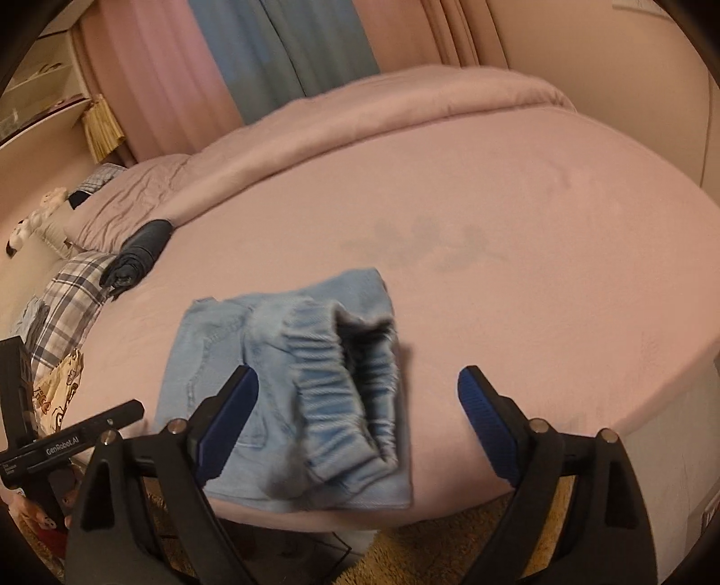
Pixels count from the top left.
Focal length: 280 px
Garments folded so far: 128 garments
(1) Tell me the distance from the camera to the surface at [507, 330]. Give it in mm.
Solution: The camera is 174 millimeters from the surface at [507, 330].
(2) Which is farther away in this picture, the surface at [587, 222] or the surface at [214, 204]?
Solution: My answer is the surface at [214, 204].
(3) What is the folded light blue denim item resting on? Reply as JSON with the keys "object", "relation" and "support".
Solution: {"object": "folded light blue denim item", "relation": "on", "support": "bed"}
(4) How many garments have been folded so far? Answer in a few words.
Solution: 128 garments
(5) How distant is the surface at [504, 420] from the pants at [293, 387] (mm)?
Solution: About 103 millimeters, straight-line.
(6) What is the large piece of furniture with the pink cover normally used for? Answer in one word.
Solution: Sleeping
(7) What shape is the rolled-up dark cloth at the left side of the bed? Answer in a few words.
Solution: Roughly a cylinder
(8) Let me know the depth of the pants at [293, 387]. Give it in mm.
Solution: Looks like 136 millimeters.
